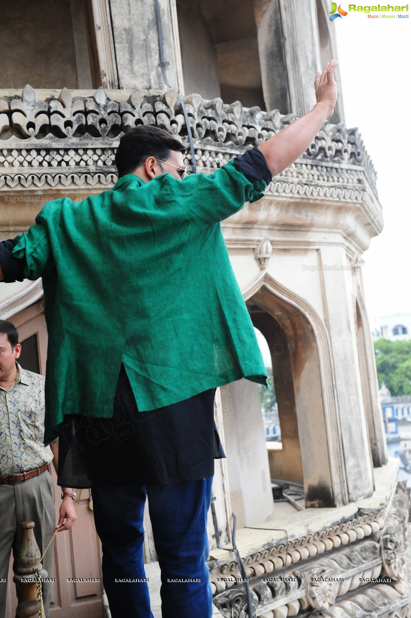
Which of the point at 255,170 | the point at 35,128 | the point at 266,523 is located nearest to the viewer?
the point at 255,170

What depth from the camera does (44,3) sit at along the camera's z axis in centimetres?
573

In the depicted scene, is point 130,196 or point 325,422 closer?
point 130,196

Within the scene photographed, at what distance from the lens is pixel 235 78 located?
787cm

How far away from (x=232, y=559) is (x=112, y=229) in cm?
310

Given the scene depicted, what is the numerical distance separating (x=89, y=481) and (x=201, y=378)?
0.40 meters

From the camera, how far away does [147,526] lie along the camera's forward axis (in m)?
3.81

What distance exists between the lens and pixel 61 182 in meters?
3.60

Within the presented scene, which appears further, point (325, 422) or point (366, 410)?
point (366, 410)

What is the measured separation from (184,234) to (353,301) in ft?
14.3

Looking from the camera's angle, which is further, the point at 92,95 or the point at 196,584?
the point at 92,95

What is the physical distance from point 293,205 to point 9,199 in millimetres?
2088

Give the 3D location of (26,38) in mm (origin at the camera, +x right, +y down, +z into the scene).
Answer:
(-1678, -2535, 5680)

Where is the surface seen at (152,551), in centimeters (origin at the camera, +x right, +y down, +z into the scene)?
(-33, 152, 381)

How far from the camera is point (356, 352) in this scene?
5.17 meters

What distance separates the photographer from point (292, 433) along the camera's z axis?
25.2 ft

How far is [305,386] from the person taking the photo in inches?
196

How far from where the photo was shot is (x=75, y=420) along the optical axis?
1.47 meters

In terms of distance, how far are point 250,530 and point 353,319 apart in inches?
76.5

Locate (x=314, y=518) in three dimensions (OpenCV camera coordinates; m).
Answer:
(0.80, 1.54, 4.46)

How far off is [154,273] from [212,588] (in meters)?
3.02

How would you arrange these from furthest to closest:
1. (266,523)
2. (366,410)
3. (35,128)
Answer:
(366,410) → (266,523) → (35,128)

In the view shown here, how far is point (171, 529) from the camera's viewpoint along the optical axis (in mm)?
1429
